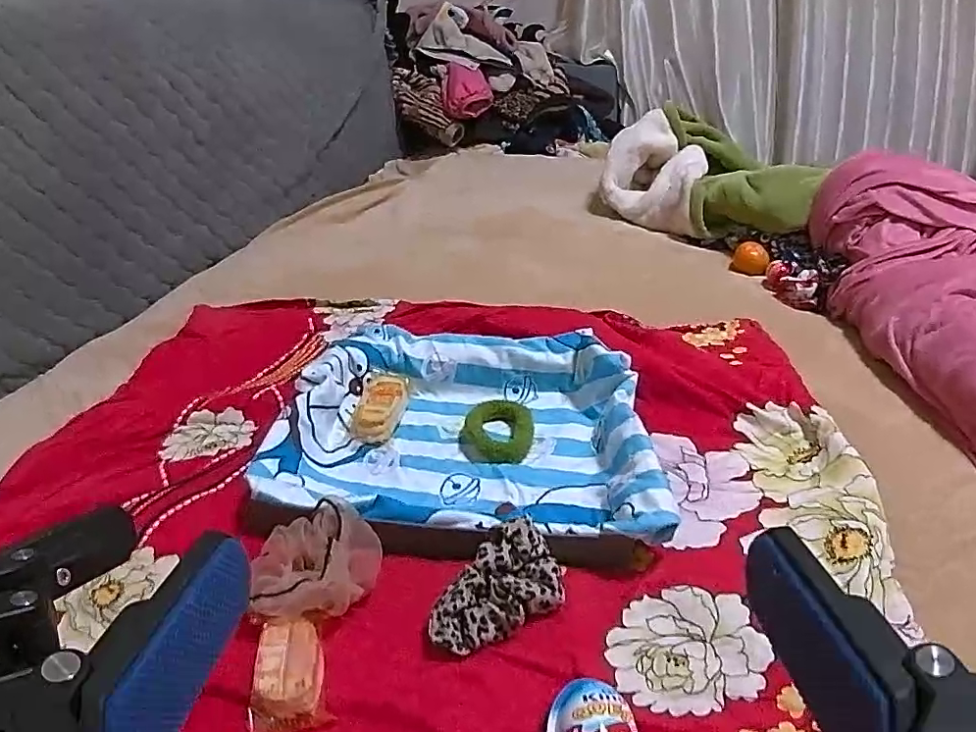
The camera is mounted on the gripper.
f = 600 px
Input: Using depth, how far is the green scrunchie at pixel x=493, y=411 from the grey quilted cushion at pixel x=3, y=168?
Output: 76.8 cm
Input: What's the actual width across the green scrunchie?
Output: 6.3 cm
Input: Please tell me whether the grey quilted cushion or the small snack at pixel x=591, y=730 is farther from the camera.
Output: the grey quilted cushion
